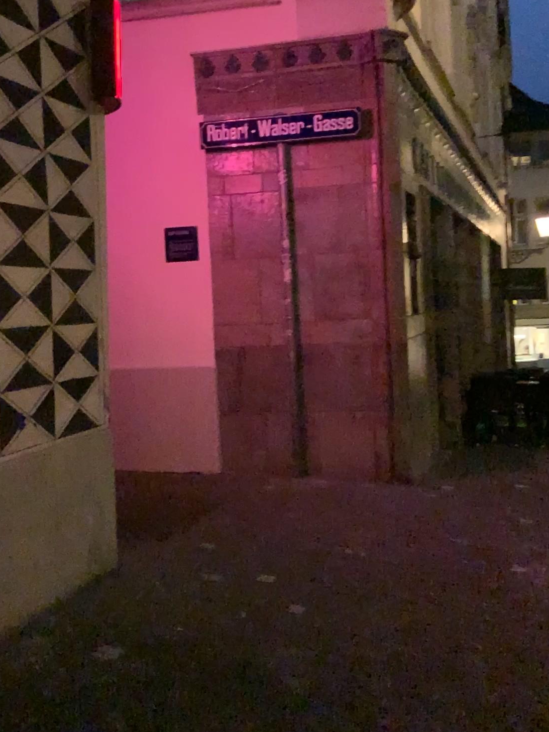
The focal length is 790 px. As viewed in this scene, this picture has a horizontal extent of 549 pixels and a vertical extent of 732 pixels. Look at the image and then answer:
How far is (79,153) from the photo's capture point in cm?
386

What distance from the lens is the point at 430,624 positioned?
339 centimetres

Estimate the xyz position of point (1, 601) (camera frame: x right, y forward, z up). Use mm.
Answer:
(-1117, 3255, -962)

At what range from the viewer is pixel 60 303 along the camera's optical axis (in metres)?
3.71

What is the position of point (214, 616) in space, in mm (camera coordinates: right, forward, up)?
(-263, 3489, -1083)

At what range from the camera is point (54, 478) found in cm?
366

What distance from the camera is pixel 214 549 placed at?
442 centimetres

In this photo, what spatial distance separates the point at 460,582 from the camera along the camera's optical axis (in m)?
3.90

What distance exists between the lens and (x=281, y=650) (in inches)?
124

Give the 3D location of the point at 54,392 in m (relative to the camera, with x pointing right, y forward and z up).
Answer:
(-1.03, 3.67, -0.12)

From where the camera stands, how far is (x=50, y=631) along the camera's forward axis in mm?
3284

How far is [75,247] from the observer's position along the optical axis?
384 cm
